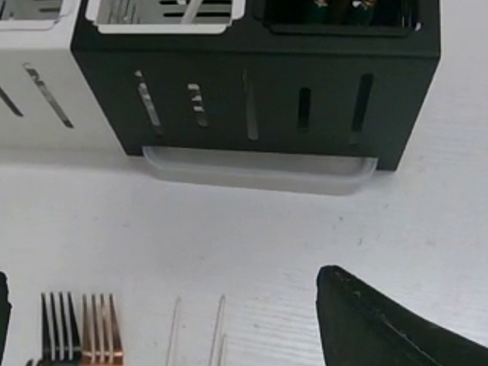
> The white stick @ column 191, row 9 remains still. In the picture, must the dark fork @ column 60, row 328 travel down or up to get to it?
up
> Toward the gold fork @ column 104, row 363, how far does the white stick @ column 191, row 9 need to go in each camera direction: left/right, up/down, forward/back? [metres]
left by 0.054m, then down by 0.216m, then forward by 0.020m
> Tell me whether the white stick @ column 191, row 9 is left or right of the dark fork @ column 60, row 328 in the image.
right
